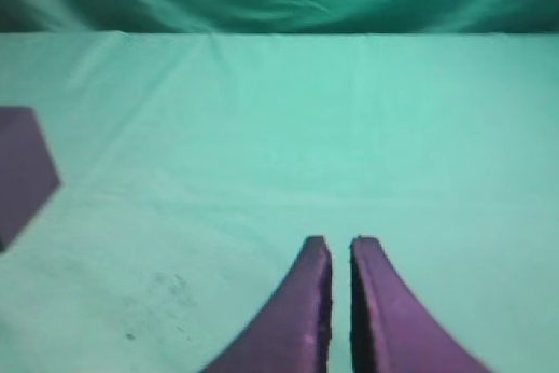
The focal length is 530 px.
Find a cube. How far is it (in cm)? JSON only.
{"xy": [21, 165], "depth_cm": 40.7}
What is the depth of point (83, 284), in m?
0.359
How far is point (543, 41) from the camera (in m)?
0.675
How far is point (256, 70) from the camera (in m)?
0.636
